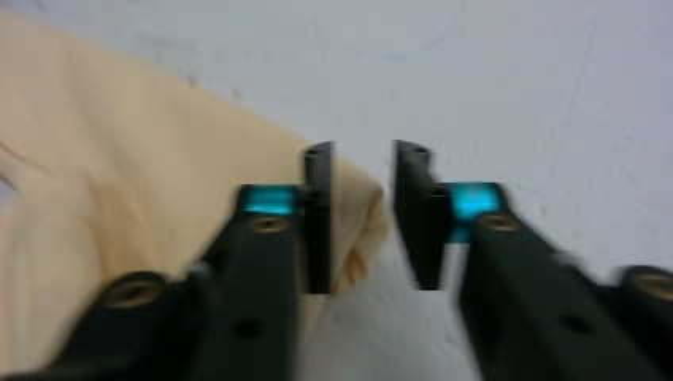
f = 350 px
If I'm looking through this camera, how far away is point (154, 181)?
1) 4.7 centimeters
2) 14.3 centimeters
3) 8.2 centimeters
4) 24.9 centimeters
2
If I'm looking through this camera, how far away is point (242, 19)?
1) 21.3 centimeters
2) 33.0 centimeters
1
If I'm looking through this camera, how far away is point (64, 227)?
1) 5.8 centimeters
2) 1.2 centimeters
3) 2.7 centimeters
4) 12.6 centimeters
4
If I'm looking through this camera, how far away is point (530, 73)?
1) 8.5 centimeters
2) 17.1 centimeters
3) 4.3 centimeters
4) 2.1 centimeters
2
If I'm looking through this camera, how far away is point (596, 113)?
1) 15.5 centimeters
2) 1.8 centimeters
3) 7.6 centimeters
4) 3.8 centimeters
1
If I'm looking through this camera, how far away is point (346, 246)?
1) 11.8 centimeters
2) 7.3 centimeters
1
